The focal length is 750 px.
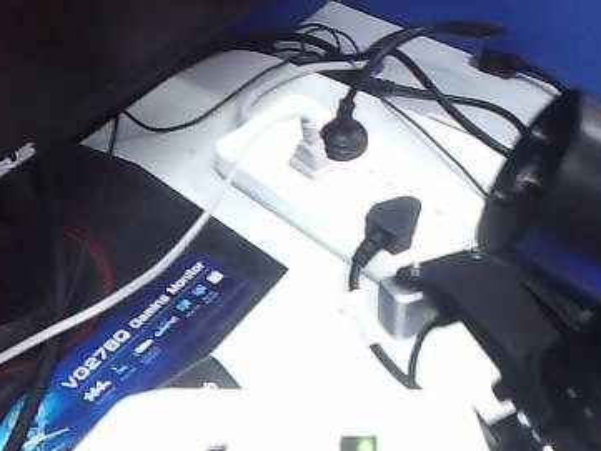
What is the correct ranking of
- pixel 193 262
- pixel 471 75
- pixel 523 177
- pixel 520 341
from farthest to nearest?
pixel 471 75
pixel 193 262
pixel 520 341
pixel 523 177

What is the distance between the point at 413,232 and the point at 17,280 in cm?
23.2

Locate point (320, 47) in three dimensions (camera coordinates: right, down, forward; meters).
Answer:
(0.020, -0.166, 0.724)

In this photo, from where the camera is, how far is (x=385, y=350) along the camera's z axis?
1.503ft

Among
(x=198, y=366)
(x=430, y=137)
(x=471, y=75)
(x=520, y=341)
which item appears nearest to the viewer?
(x=520, y=341)

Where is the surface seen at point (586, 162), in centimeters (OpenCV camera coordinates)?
(8.2, -1.8, 21.1)

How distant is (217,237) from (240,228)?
0.074 feet

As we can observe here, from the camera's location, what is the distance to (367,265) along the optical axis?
47.8cm

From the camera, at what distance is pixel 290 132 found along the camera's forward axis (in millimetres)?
555

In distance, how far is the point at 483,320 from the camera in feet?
1.022

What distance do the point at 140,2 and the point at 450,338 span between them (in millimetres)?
260

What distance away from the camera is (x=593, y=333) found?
266mm

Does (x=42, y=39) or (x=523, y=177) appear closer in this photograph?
(x=523, y=177)

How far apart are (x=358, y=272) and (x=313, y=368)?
0.064 metres

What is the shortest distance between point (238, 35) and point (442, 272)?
43.4 centimetres

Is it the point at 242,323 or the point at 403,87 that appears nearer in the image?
the point at 242,323

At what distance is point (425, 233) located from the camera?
0.486 m

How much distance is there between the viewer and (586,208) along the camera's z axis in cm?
21.2

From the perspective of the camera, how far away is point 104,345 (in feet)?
1.449

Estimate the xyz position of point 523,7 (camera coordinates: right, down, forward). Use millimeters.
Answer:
(211, -206, 718)

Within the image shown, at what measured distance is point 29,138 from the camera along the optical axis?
1.184ft

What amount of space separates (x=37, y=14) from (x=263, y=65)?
0.340 meters

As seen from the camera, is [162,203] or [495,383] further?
[162,203]
